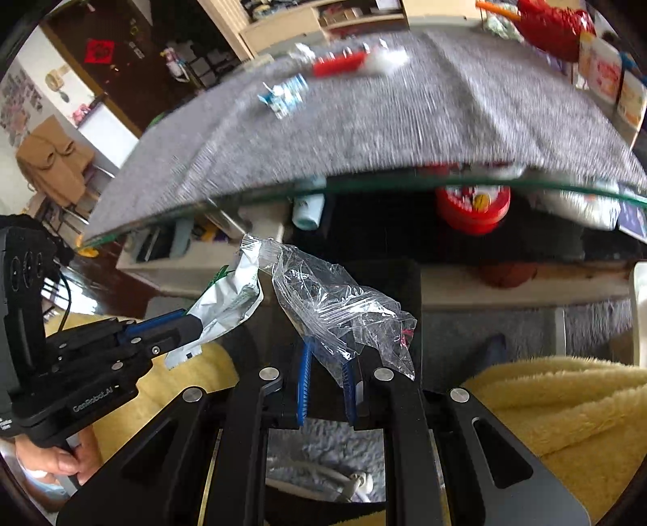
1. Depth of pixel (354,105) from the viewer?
20 cm
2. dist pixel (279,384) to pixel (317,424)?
46 cm
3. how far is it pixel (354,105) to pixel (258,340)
52 cm
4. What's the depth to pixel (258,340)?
56 cm
